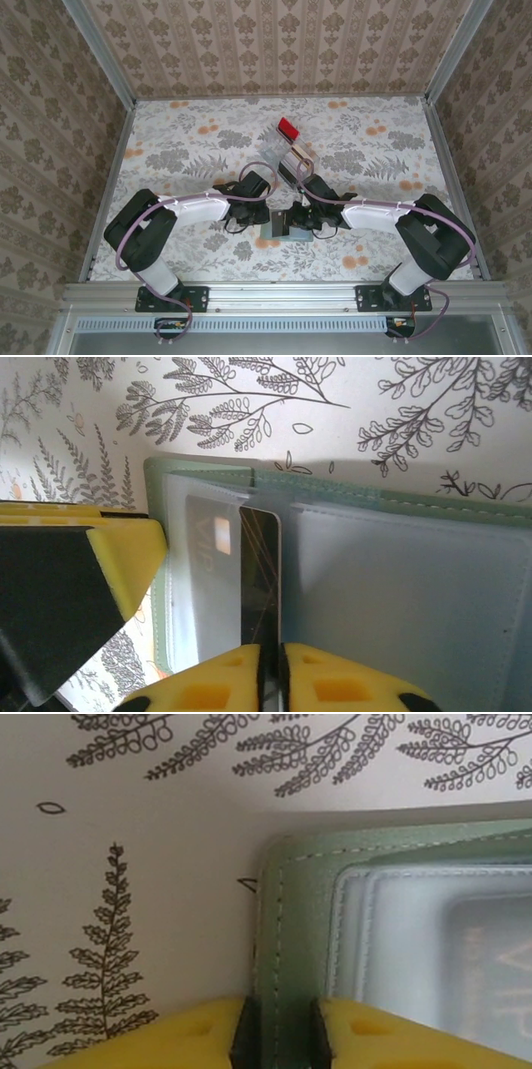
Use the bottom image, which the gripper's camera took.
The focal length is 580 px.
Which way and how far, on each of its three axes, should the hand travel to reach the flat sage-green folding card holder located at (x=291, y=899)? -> Seen from the gripper's frame, the fingertips reach the flat sage-green folding card holder located at (x=291, y=899) by moving 0.001 m right, 0.021 m up and 0.005 m forward.
